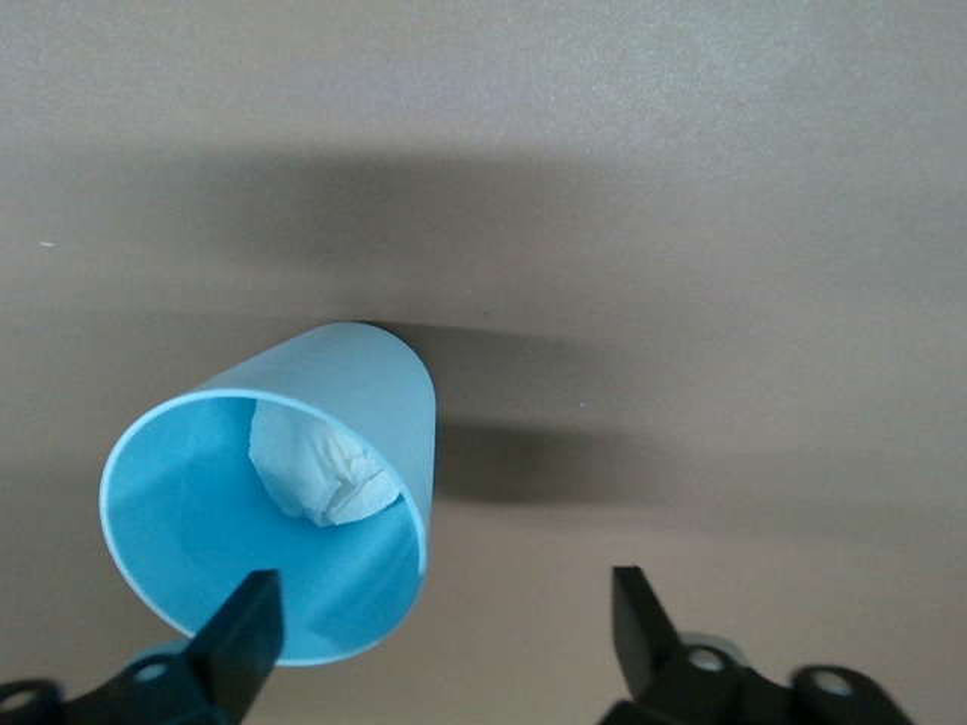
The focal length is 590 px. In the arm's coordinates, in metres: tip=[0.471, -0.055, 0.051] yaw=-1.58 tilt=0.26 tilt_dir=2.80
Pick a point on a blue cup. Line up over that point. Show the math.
Blue cup: at (189, 517)
Spot straight below the gripper: (469, 469)
Error right in the picture ≈ -0.074 m
Error up in the picture ≈ 0.015 m (as if seen from straight overhead; perspective puts the point's pixel below the landing spot)
Picture right, in the arm's axes = (cos(yaw), sin(yaw)) = (cos(-1.58), sin(-1.58)) = (-0.009, -1.000)
Picture up, in the arm's axes = (-sin(yaw), cos(yaw)) = (1.000, -0.009)
Move = error right × picture right + error up × picture up = -0.074 × (-0.009, -1.000) + 0.015 × (1.000, -0.009) = (0.016, 0.074) m
New position = tip + move = (0.471, -0.055) + (0.016, 0.074) = (0.487, 0.019) m
Distance to move = √(0.016² + 0.074²) = 0.076 m
Lined up before moving (within 0.02 m)? 0.076 ≥ 0.02, so no
